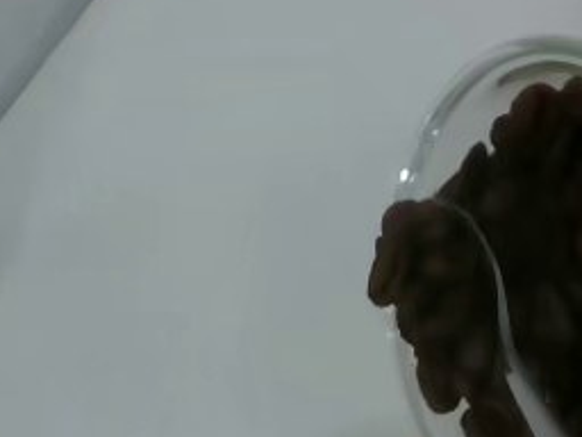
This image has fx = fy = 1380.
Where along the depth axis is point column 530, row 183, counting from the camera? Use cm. 24 centimeters.
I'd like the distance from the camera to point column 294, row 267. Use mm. 453 millimeters.
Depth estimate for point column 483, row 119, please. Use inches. 10 inches.
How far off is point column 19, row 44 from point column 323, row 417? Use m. 0.29 meters.
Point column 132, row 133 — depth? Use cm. 56 centimeters.
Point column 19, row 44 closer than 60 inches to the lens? Yes.
